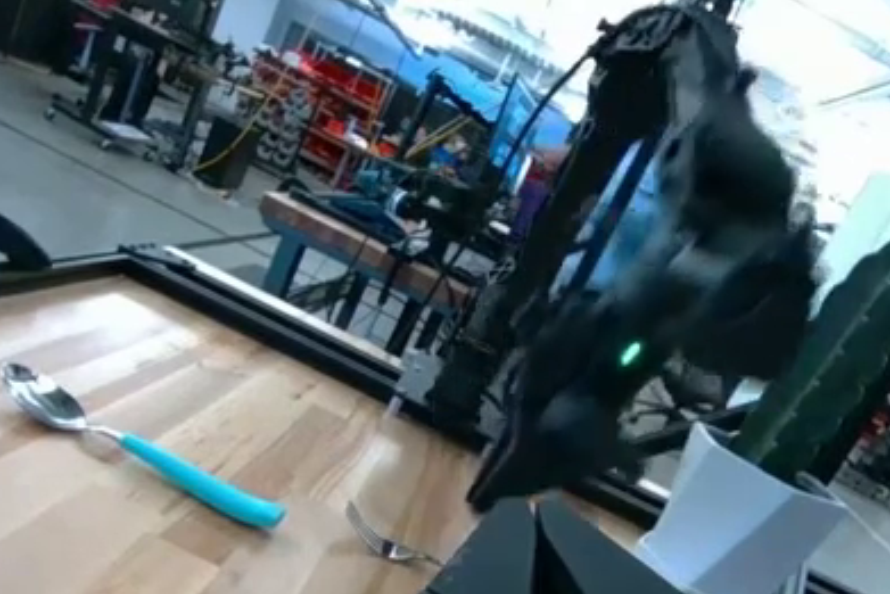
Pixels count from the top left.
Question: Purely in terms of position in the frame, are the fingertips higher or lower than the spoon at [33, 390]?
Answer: The fingertips are lower in the frame.

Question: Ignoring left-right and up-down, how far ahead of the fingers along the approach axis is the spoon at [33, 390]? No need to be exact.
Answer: Close to 32 centimeters.

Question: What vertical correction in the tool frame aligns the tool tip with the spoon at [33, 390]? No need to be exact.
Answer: It's 9 centimeters down.

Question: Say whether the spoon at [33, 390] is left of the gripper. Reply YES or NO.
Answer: YES

